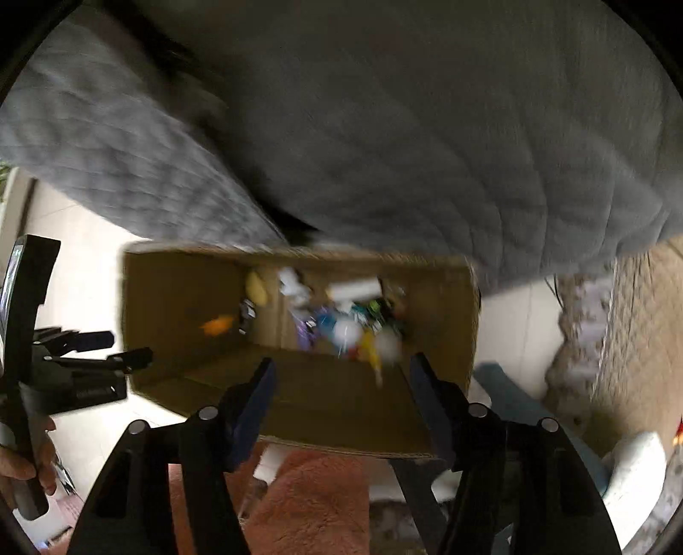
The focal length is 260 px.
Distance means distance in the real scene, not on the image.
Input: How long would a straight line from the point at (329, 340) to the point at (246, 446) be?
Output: A string stretched from the point at (329, 340) to the point at (246, 446) would measure 49.7 cm.
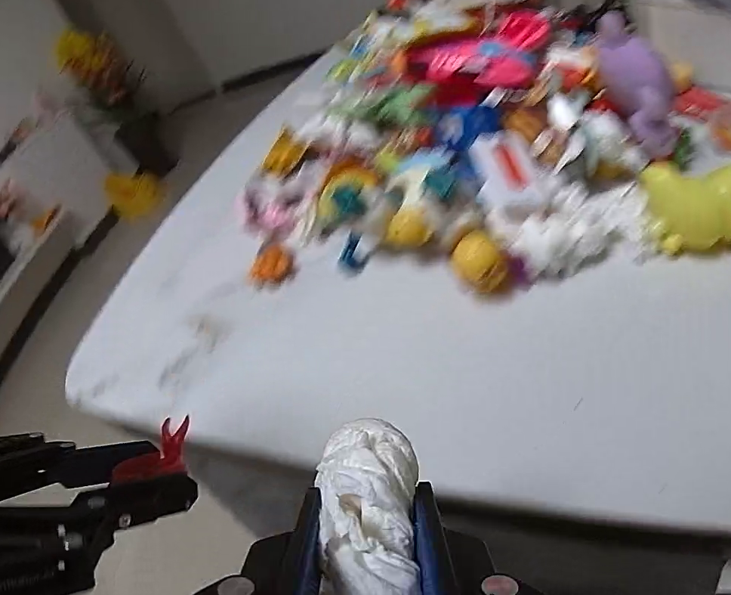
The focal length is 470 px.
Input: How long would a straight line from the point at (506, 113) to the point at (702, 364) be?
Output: A string stretched from the point at (506, 113) to the point at (702, 364) would measure 21.5 cm.
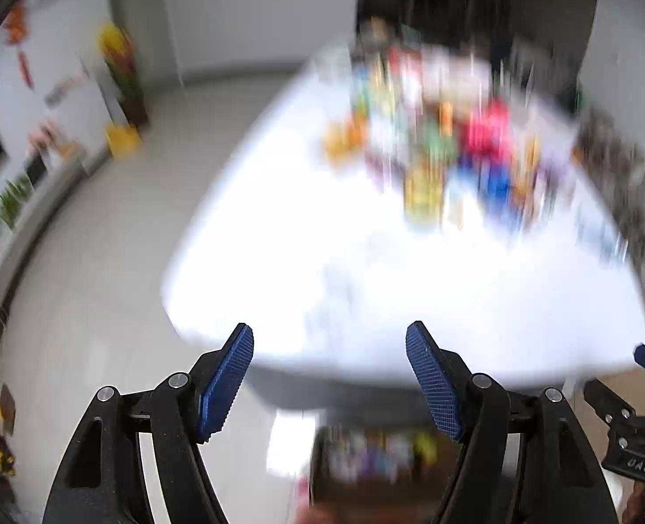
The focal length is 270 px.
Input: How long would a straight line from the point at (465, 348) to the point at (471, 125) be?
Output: A string stretched from the point at (465, 348) to the point at (471, 125) would measure 29.8 cm.
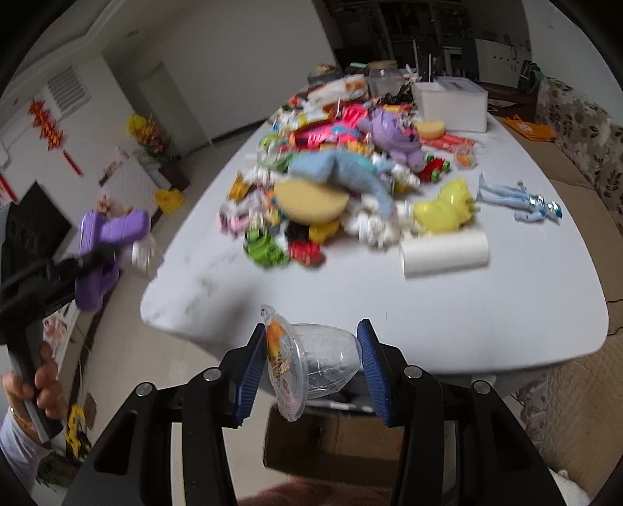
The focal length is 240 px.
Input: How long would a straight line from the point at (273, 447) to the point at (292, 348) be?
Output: A string stretched from the point at (273, 447) to the point at (292, 348) would measure 60.4 cm.
